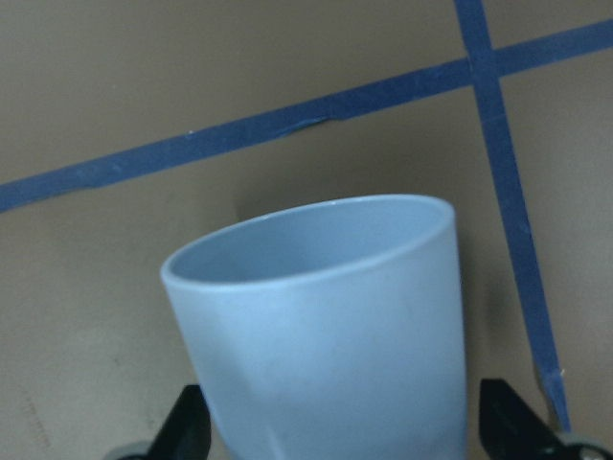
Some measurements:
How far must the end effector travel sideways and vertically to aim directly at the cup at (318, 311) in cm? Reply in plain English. 0.9 cm to the left and 4.6 cm up, then it's aligned.
